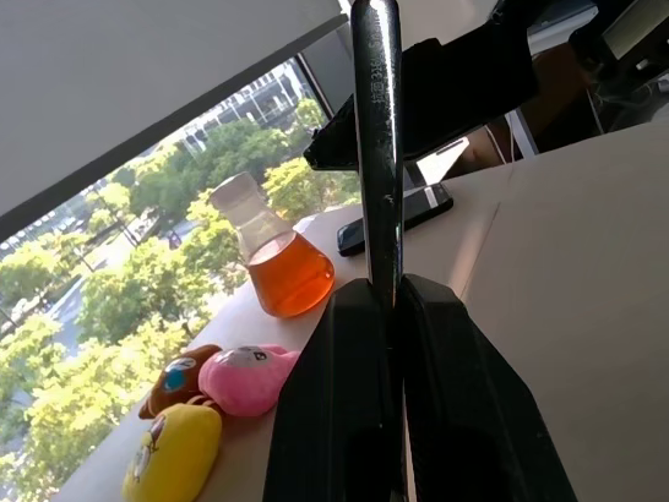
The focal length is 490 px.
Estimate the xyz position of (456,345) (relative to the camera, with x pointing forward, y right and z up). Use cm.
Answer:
(7.1, 1.8, -1.4)

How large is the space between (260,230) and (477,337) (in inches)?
18.95

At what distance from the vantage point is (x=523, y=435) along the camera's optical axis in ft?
0.200

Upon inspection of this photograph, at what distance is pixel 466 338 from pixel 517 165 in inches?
21.26

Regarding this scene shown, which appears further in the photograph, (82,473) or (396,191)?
(82,473)

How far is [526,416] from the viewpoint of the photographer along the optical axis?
63 millimetres

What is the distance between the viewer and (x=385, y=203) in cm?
9.6

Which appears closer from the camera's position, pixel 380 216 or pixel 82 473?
pixel 380 216

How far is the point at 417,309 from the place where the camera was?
0.080 meters

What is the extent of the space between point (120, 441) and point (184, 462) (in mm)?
263

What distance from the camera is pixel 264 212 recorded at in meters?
0.533

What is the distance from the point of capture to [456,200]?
1.921ft

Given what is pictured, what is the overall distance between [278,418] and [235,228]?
1.649 ft

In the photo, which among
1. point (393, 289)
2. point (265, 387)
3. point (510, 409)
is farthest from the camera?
point (265, 387)

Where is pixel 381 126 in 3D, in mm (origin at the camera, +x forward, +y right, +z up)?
(100, 10, 25)

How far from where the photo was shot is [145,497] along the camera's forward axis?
0.388 meters

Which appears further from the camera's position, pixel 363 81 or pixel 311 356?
pixel 363 81

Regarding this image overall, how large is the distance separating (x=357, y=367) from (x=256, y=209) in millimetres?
468

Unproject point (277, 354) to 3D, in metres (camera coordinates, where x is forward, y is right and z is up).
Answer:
(0.473, -0.054, -0.101)

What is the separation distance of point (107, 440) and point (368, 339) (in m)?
0.677

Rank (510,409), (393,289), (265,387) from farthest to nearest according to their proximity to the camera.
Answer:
(265,387)
(393,289)
(510,409)

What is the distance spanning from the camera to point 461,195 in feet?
1.938

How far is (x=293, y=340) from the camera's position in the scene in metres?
0.547
